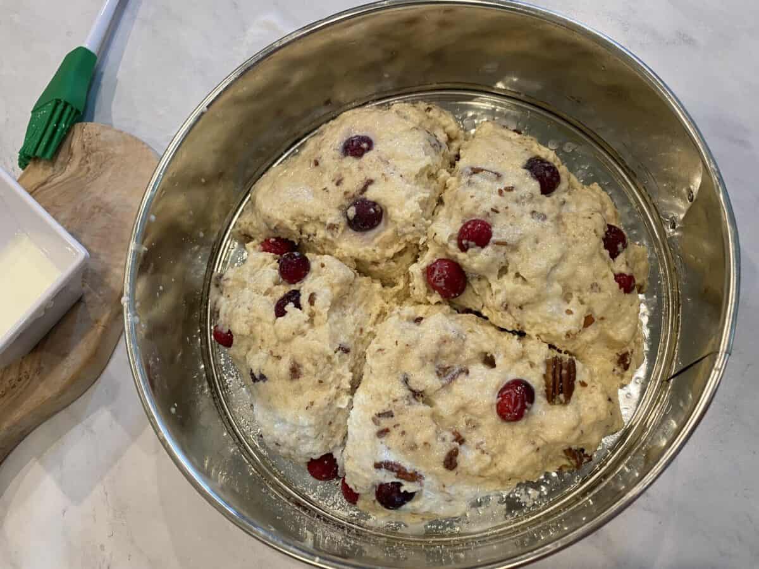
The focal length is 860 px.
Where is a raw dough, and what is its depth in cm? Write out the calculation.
Pixel: (424, 331)
Edge pixels: (238, 231), (621, 383)
Size in pixels = √((621 - 238)² + (383 - 231)²) = 412 px
True size ≈ 16.5 cm
Distance from the camera = focal length · true size / size in pixels = 860 · 16.5 / 412 = 34.4 cm
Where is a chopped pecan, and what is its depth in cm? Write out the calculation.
Pixel: (398, 471)
Edge pixels: (375, 462), (424, 478)
Size in pixels = √((424 - 375)² + (478 - 462)²) = 52 px
True size ≈ 2.0 cm
Distance from the camera = focal length · true size / size in pixels = 860 · 2.0 / 52 = 33.1 cm
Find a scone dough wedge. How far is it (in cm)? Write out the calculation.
Pixel: (459, 412)
Edge pixels: (350, 416), (616, 405)
Size in pixels = √((616 - 350)² + (416 - 405)²) = 266 px
True size ≈ 10.4 cm
Distance from the camera = focal length · true size / size in pixels = 860 · 10.4 / 266 = 33.6 cm
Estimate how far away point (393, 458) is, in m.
0.33
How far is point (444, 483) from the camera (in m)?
0.33
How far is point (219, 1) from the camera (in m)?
0.44
